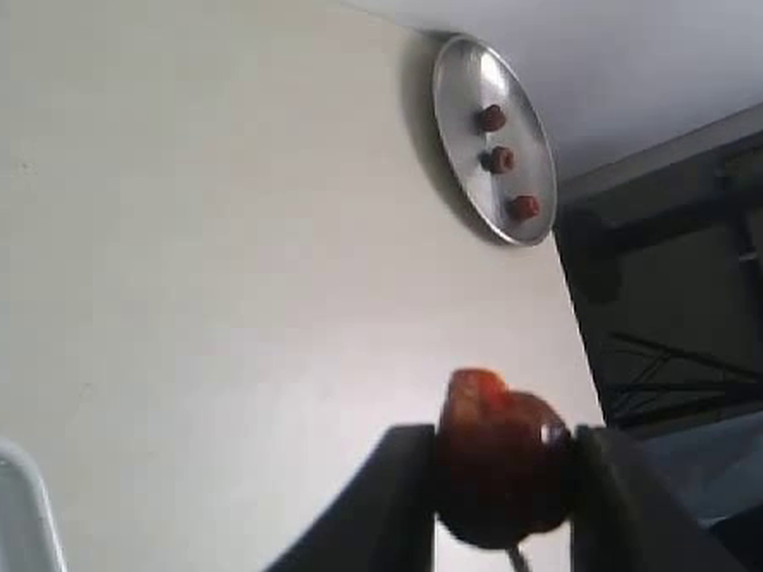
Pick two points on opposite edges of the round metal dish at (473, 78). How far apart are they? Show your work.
Actual span ≈ 20.3 cm
Edge pixels: (445, 43), (542, 238)
Span in pixels = √((542 - 445)² + (238 - 43)²) = 218 px
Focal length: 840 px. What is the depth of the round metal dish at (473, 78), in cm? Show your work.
Depth = focal length · actual span / span in pixels = 840 · 20.3 / 218 = 78.2 cm
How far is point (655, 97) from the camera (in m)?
1.165
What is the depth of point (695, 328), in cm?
342.9
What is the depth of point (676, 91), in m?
1.174
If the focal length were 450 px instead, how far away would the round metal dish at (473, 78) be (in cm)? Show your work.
Depth = focal length · actual span / span in pixels = 450 · 20.3 / 218 = 41.9 cm
